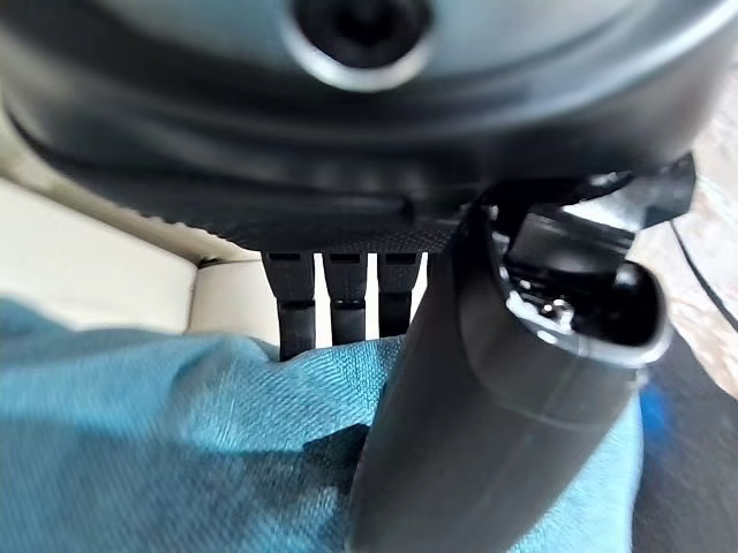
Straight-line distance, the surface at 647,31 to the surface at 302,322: 4.3 inches.
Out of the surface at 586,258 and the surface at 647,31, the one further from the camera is the surface at 586,258.
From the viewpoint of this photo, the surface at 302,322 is 4.8 inches away.
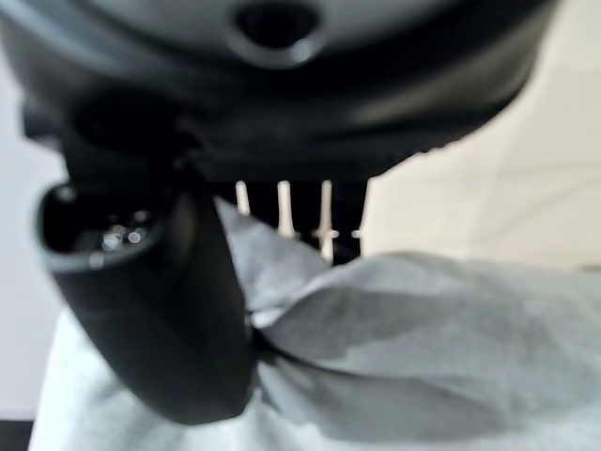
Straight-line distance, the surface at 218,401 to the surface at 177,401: 0.5 inches.
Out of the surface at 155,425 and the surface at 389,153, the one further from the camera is the surface at 155,425.
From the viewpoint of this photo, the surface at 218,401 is 3.6 inches away.
